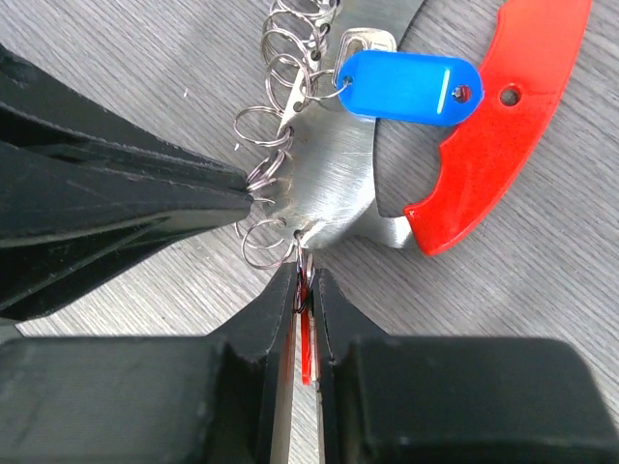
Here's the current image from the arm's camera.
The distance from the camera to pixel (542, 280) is 133 millimeters.
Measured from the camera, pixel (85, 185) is 80 millimeters away.
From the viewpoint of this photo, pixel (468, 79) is 122 millimeters away.
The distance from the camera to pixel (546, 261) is 132 millimeters.
